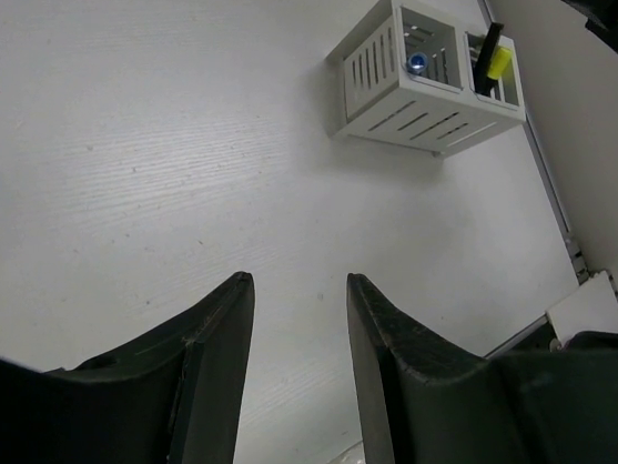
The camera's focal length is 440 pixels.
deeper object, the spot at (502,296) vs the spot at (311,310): the spot at (502,296)
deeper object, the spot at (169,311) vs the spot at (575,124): the spot at (575,124)
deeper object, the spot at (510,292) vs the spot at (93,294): the spot at (510,292)
